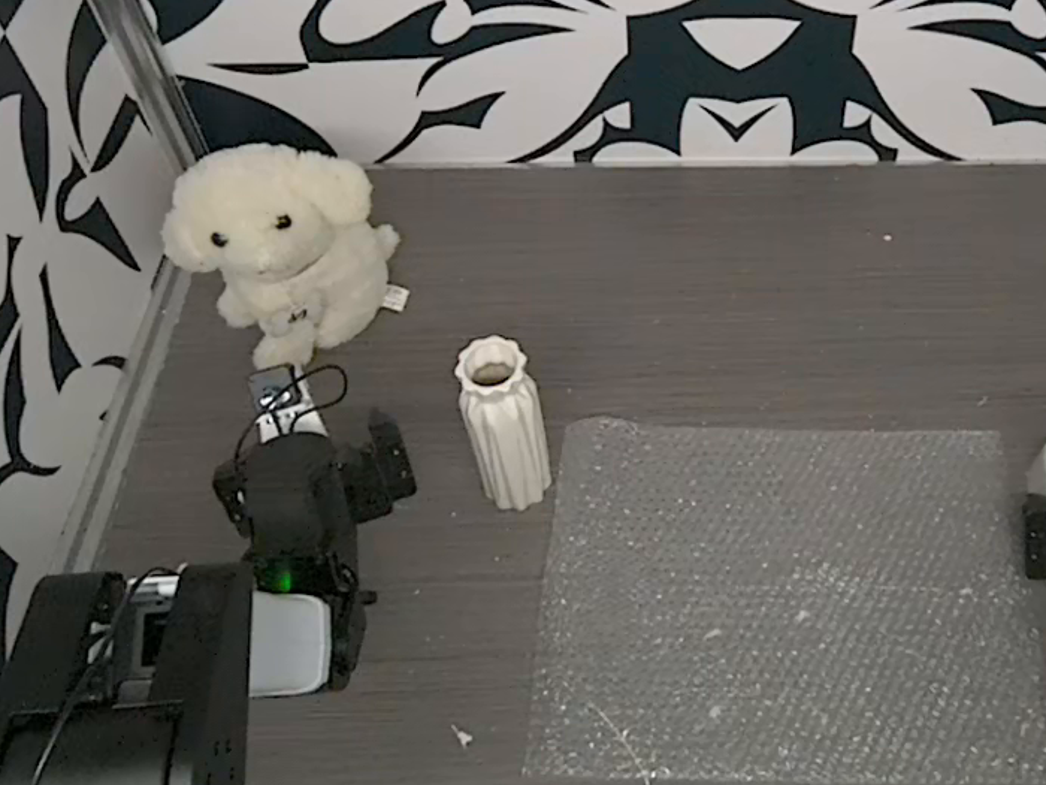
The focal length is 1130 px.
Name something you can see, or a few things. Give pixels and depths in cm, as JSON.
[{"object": "white plush dog toy", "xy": [292, 244], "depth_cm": 94.8}]
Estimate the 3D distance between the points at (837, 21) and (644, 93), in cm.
21.3
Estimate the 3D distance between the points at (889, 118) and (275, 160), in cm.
63.4
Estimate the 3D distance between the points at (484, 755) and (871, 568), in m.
0.338
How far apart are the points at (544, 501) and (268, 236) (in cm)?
32.0
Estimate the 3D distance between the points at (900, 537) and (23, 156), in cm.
80.8
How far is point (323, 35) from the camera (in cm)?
114.0
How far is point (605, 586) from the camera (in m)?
0.927
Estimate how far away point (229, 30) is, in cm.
113.5
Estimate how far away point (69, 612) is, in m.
0.502
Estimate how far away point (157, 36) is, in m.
1.134
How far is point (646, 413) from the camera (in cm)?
103.5
